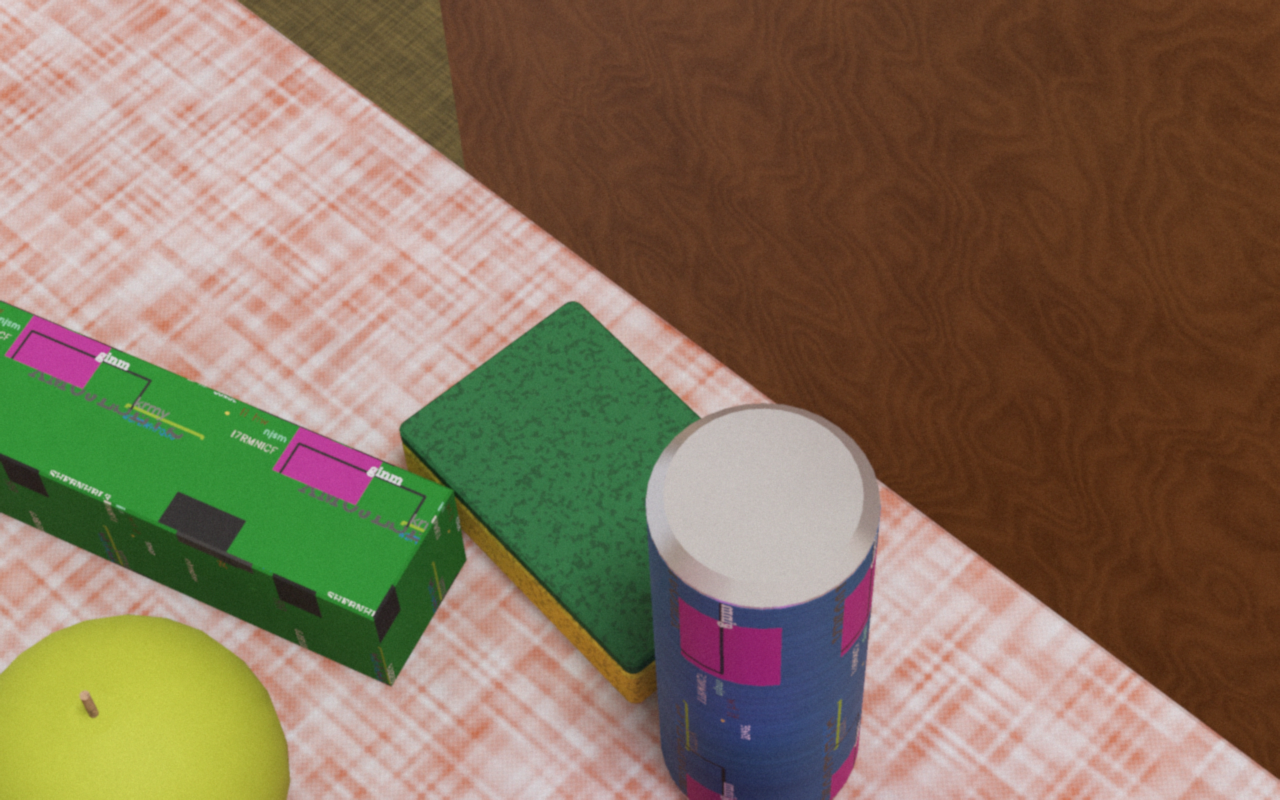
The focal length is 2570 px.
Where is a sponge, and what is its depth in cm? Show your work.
Position in the image: (561, 480)
Opposite edges: (508, 576), (686, 404)
Size in the image = √((686 − 508)² + (576 − 404)²) = 248 px
Real size ≈ 6.9 cm
Distance from the camera = focal length × real size / size in the image = 2570 × 6.9 / 248 = 71.5 cm
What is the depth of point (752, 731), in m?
0.622
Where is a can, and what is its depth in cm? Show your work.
Position in the image: (761, 602)
Opposite edges: (652, 601), (871, 601)
Size in the image = 871 − 652 = 219 px
Real size ≈ 5.1 cm
Distance from the camera = focal length × real size / size in the image = 2570 × 5.1 / 219 = 59.8 cm
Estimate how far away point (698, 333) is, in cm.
110.3
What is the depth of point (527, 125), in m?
1.086
